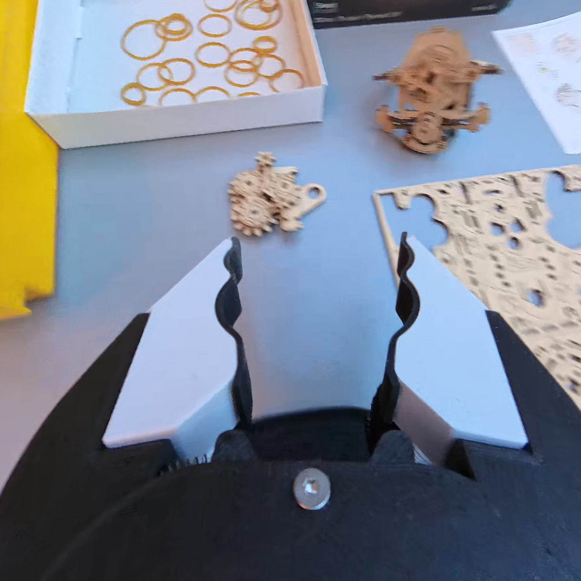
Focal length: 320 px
How far is point (580, 42) located from point (361, 2)?
(a) 7.9 inches (b) 25.5 inches (c) 4.4 inches (d) 14.2 inches
a
If you measured straight from point (269, 413) to point (47, 2) with a ruler, what would you get?
(a) 12.6 inches (b) 18.4 inches
a
How far does the camera sit from point (437, 464)?
(a) 0.7 inches (b) 5.2 inches (c) 2.6 inches (d) 1.3 inches
c
